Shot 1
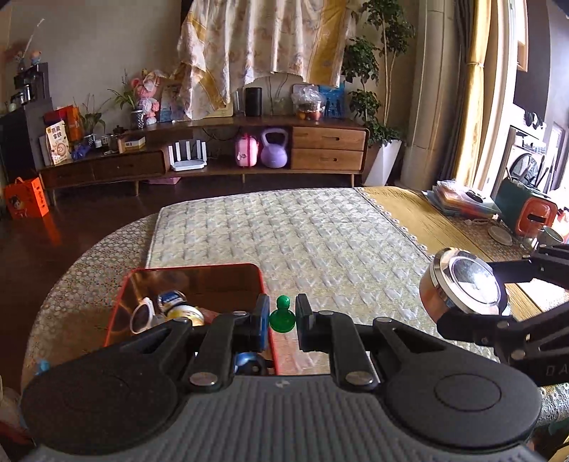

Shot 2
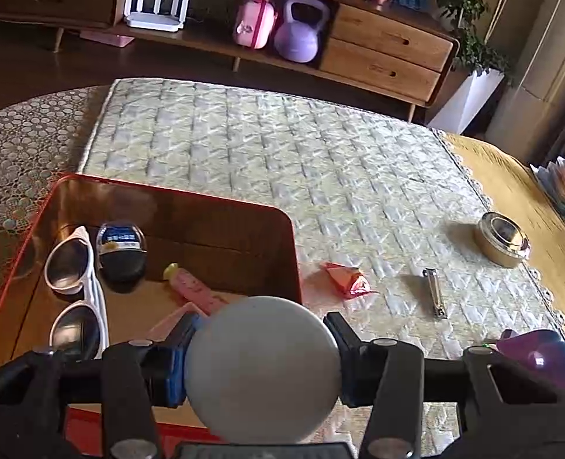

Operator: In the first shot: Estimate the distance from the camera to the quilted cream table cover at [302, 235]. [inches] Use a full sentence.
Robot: As far as I can tell, the quilted cream table cover at [302, 235] is 20.4 inches from the camera.
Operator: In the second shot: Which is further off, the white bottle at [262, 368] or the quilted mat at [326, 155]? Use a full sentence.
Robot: Comparing the white bottle at [262, 368] with the quilted mat at [326, 155], the object at greater depth is the quilted mat.
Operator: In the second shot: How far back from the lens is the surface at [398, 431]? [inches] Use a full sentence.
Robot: In camera coordinates, the surface at [398, 431] has a depth of 2.6 inches.
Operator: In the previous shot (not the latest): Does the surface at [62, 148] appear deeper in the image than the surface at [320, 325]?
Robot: Yes.
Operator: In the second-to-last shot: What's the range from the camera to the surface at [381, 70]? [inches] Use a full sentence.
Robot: The distance between the lens and the surface at [381, 70] is 58.8 inches.
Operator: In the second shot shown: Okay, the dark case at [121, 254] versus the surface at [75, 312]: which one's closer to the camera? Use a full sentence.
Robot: When the dark case at [121, 254] and the surface at [75, 312] are compared by distance to the camera, the closer is the surface at [75, 312].
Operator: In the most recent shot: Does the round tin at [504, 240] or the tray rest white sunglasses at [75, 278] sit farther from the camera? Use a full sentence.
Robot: Between the tray rest white sunglasses at [75, 278] and the round tin at [504, 240], the one that lies farther from the camera is the round tin.
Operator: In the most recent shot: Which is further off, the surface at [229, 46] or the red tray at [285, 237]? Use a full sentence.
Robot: Between the surface at [229, 46] and the red tray at [285, 237], the greater distance from the camera belongs to the surface at [229, 46].
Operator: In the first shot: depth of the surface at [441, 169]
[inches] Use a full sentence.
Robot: From where the picture was taken, the surface at [441, 169] is about 66.3 inches away.
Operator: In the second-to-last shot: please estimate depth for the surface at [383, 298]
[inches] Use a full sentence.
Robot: The camera is separated from the surface at [383, 298] by 15.1 inches.
